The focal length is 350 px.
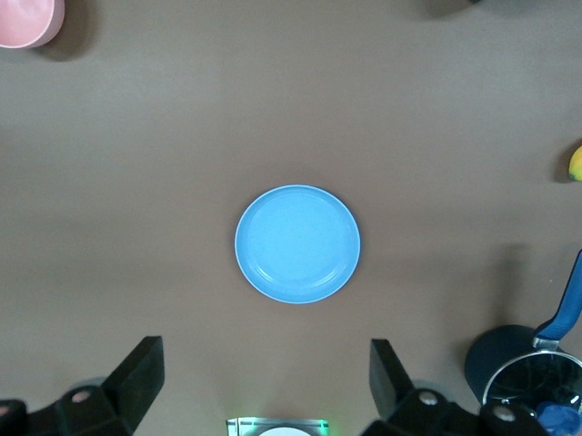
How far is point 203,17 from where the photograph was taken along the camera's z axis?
1.649 ft

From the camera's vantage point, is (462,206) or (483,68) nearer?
(483,68)

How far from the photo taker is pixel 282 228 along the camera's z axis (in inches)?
22.63

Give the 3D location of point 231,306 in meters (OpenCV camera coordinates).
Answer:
(-0.109, 0.154, 0.620)

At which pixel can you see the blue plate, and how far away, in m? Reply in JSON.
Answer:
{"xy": [297, 243], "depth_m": 0.581}

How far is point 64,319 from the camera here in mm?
637

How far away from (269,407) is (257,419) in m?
0.037

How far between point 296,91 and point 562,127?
403 millimetres

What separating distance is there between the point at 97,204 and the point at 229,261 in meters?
0.237

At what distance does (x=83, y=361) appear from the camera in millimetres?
659

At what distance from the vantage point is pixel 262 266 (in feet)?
1.941

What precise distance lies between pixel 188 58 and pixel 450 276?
0.543 meters

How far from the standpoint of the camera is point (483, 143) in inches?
21.04

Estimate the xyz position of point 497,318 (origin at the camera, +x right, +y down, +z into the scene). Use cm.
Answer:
(35.8, 17.3, 61.0)

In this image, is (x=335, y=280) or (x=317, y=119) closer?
(x=317, y=119)

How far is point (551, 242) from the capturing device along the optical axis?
571mm

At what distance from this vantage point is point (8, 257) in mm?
609
